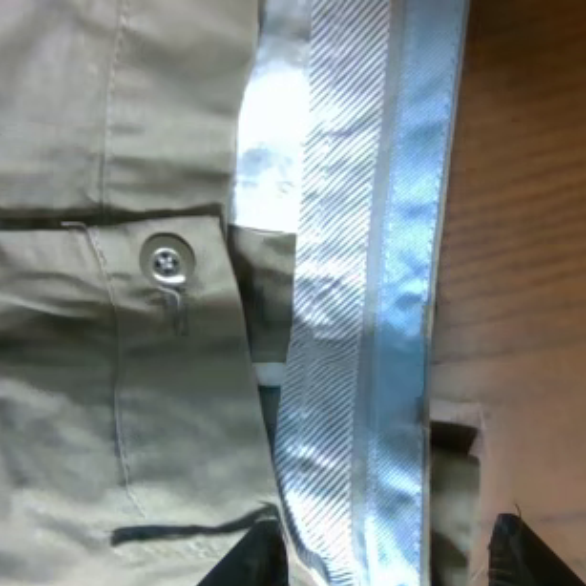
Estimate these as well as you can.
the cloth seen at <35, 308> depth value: 183 millimetres.
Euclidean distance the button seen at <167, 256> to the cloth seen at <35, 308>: 46 millimetres.
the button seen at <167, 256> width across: 15 millimetres.
